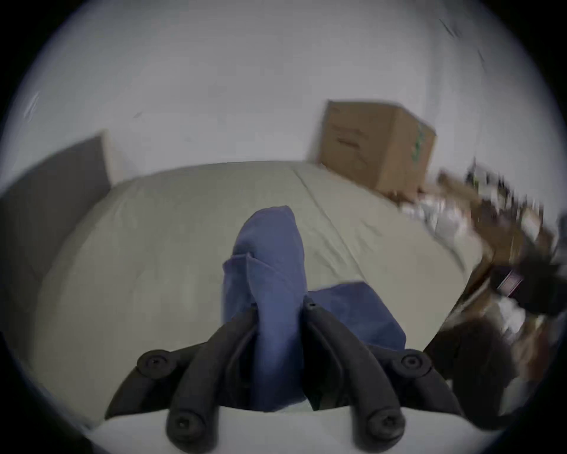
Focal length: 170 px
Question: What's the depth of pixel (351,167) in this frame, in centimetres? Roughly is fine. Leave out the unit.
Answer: 91

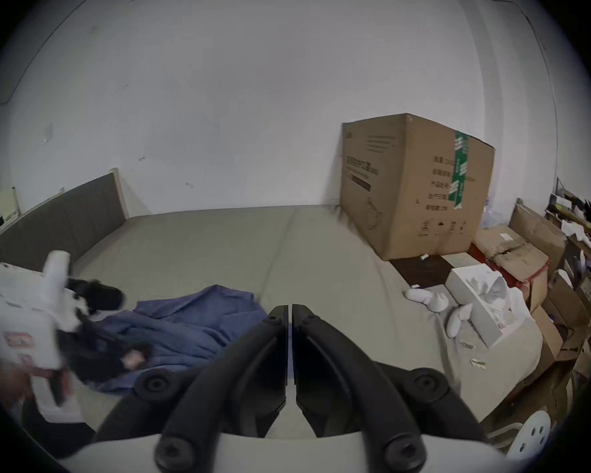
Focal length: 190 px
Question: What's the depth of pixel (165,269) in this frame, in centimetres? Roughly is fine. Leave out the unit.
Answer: 56

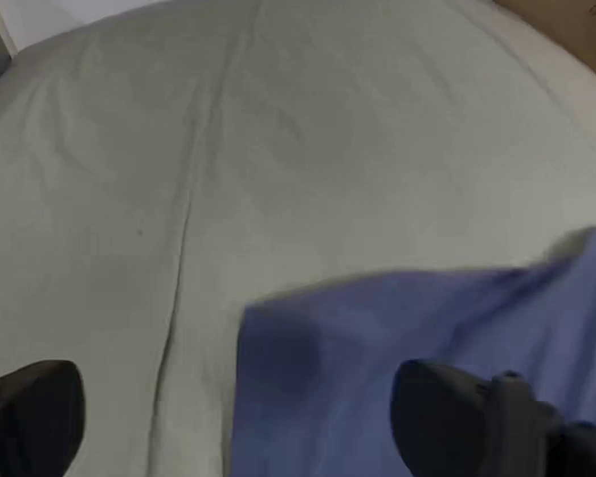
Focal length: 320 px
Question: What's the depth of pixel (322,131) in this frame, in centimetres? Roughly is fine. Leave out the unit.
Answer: 29

